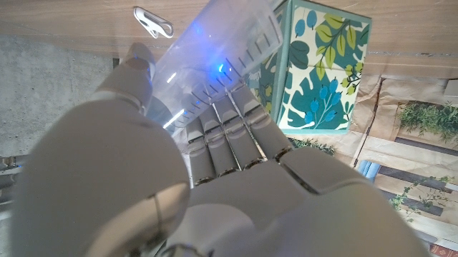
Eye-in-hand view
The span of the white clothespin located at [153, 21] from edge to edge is 25 mm.
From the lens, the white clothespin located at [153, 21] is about 234 mm away.
